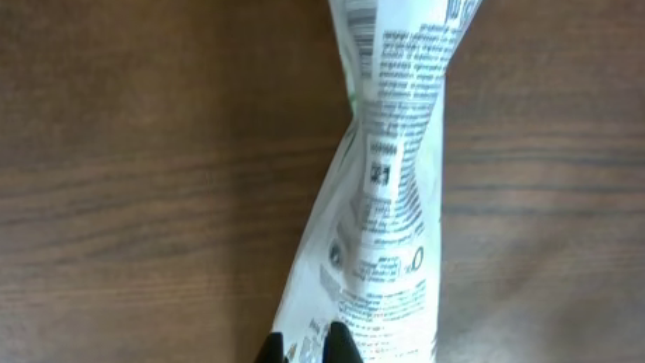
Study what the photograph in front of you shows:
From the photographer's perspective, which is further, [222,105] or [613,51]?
[613,51]

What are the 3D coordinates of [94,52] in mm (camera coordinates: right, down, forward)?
(-74, -42, 144)

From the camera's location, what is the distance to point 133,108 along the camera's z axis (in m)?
0.150

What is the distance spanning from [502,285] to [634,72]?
0.314ft

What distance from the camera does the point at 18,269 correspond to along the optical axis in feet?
0.503

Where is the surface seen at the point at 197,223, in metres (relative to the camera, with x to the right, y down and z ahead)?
(-0.045, 0.015, 0.162)

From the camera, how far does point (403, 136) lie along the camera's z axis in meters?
0.101

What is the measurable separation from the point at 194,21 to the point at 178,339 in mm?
116

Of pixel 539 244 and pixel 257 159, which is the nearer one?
pixel 257 159

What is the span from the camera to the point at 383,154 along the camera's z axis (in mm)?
102

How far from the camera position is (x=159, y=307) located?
0.543ft

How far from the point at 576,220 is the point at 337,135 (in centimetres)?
10.6

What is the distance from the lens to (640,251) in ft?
0.651

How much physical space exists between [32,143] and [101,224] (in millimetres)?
35

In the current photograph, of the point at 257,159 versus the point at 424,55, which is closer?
the point at 424,55

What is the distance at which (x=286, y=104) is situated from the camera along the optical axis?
0.520 feet

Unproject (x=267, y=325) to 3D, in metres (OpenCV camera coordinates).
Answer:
(-0.022, 0.056, 0.175)

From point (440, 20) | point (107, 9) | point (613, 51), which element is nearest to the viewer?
point (440, 20)

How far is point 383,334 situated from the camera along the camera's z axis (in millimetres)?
123

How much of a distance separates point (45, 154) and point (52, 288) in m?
0.049

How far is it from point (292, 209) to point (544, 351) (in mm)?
130

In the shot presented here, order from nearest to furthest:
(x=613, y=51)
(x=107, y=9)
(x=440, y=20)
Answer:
1. (x=440, y=20)
2. (x=107, y=9)
3. (x=613, y=51)

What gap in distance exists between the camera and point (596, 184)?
0.188 m
